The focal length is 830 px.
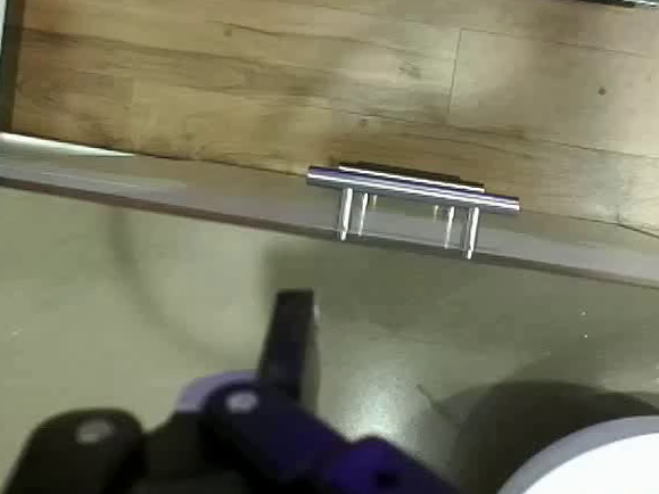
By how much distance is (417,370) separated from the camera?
386mm

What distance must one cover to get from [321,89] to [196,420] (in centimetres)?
114.5

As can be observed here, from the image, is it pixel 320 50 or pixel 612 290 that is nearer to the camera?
pixel 612 290

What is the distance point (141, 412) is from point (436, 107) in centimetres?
90.2

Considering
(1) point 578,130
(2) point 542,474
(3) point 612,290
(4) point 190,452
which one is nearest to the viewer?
(4) point 190,452

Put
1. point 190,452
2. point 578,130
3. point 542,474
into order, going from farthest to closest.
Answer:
point 578,130 > point 542,474 > point 190,452

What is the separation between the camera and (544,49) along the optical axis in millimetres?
1198

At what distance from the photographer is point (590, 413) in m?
0.38

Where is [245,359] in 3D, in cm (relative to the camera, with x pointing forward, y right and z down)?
(39.3, -3.9, 5.2)

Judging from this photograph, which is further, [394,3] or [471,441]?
[394,3]

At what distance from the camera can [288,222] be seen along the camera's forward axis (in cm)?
40.6

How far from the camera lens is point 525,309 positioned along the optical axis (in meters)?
0.38

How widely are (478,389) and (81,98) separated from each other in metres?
1.02

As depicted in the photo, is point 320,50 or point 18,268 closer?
point 18,268

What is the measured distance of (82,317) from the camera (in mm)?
398

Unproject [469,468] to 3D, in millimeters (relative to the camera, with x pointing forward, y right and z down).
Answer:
(388, 66, 104)

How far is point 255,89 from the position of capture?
4.075ft

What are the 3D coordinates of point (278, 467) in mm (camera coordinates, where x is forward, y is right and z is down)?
(101, -6, 26)

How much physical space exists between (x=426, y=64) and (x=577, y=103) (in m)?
0.23

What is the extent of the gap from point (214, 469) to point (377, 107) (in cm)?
114.5

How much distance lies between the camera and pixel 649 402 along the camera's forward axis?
14.78 inches

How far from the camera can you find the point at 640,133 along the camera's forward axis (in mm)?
1195

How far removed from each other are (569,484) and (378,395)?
0.10 metres
